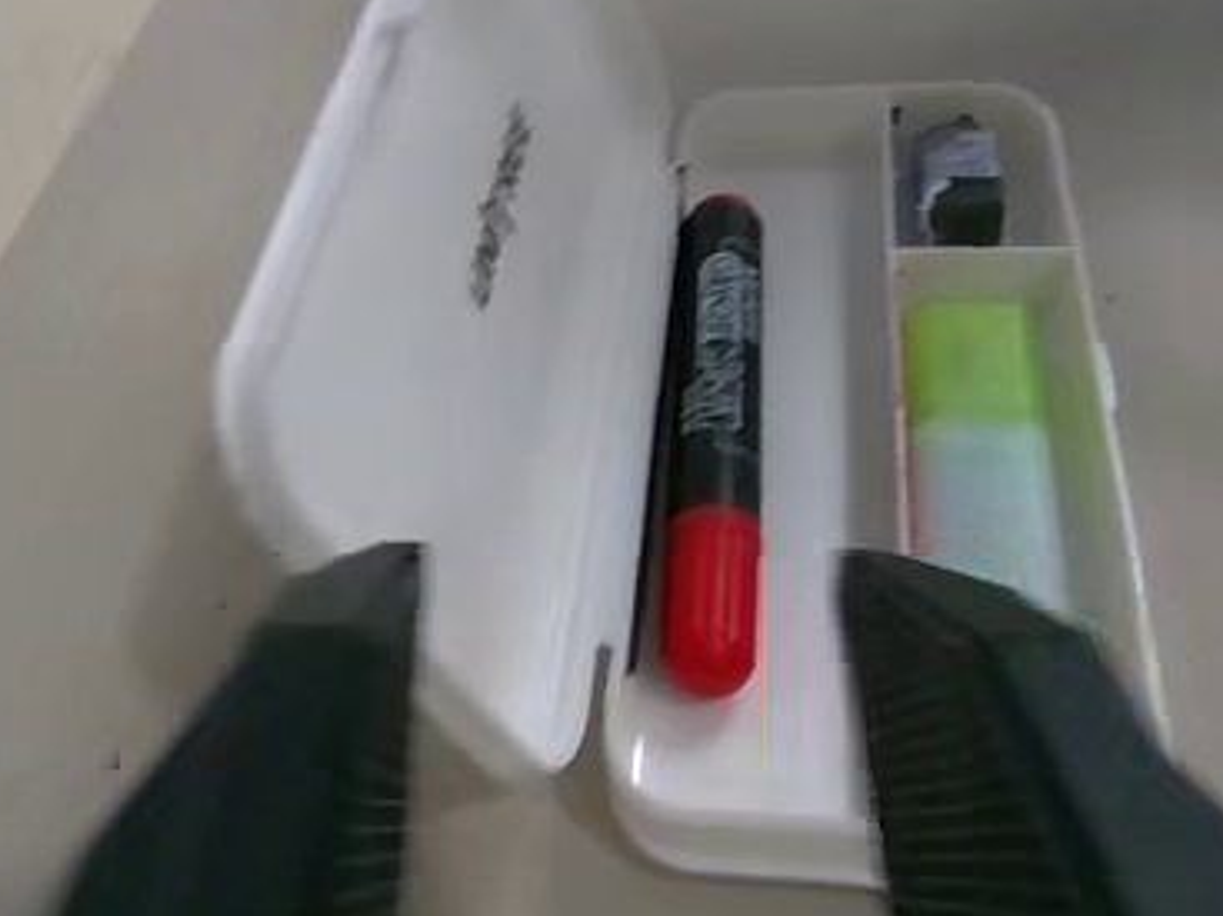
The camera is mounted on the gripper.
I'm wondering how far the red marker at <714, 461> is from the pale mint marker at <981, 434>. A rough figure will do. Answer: 53 mm
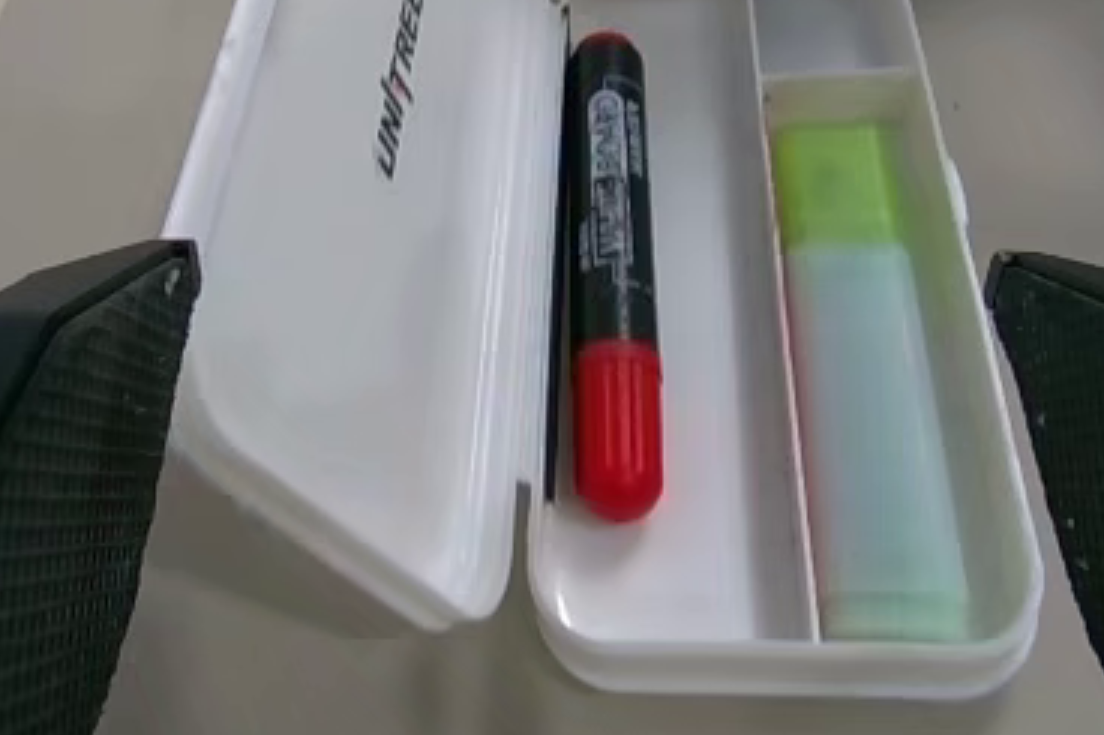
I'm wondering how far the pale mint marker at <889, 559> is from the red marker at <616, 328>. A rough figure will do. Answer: 63 mm
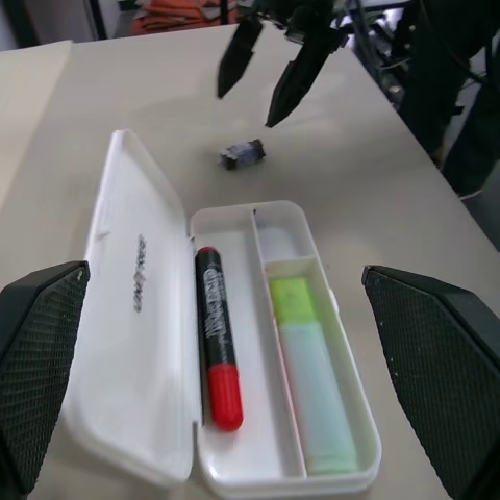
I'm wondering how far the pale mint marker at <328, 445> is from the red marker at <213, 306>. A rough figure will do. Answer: 94 mm
